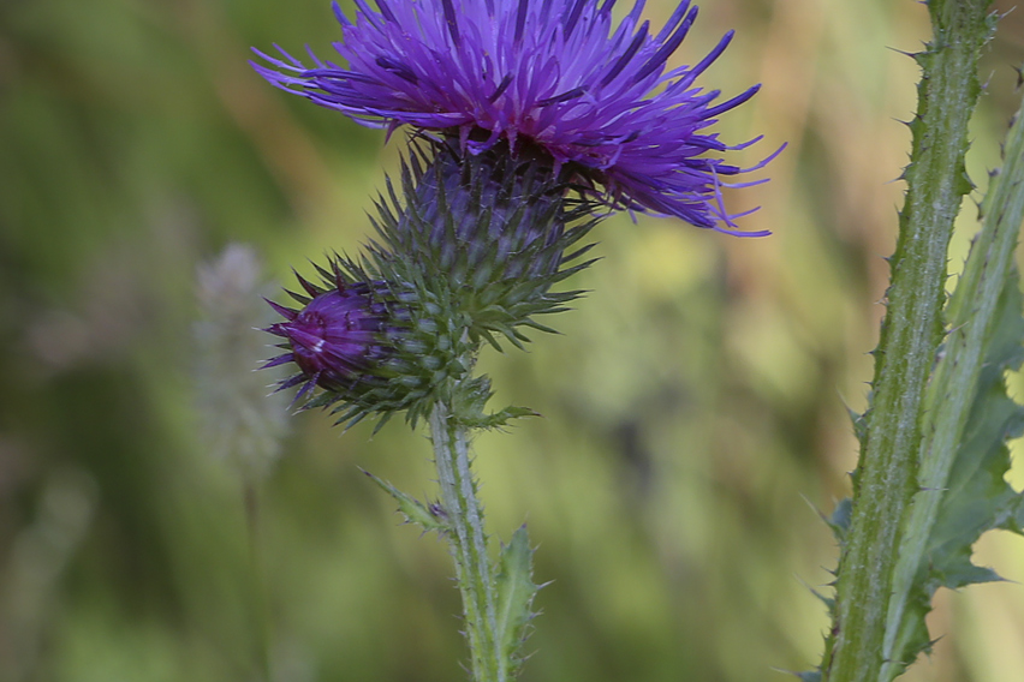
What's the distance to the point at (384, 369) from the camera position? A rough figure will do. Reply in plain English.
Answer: Somewhere near 10cm.
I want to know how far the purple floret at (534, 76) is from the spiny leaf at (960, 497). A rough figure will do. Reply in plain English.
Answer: 4cm or so.
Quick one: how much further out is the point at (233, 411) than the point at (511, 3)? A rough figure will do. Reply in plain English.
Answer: 3cm behind.
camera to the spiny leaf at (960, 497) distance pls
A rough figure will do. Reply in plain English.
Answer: 10cm, roughly.
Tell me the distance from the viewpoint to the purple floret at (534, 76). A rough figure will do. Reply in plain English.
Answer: Roughly 11cm.
